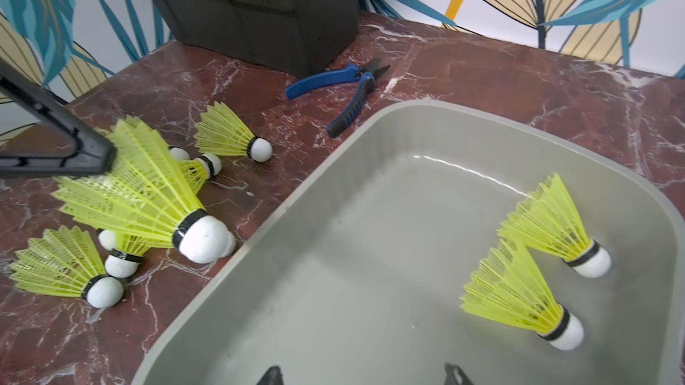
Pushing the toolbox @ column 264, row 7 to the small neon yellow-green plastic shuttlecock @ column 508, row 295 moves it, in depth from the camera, closer
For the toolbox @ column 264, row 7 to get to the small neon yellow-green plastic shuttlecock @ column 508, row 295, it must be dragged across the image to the right.
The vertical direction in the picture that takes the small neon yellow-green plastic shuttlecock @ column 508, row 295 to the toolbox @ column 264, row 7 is up.
